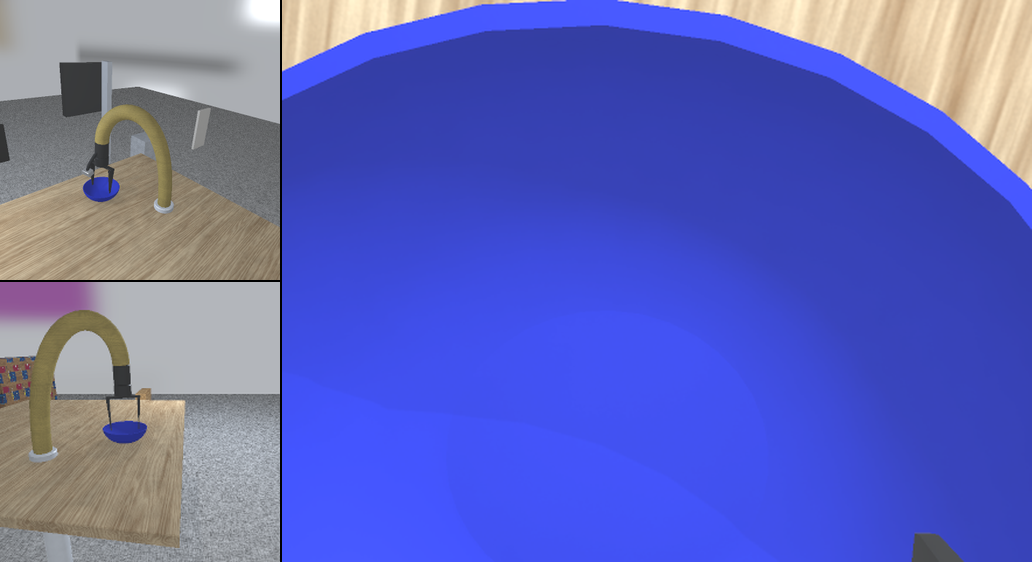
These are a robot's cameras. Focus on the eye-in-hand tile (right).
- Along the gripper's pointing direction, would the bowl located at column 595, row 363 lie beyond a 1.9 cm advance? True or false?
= true
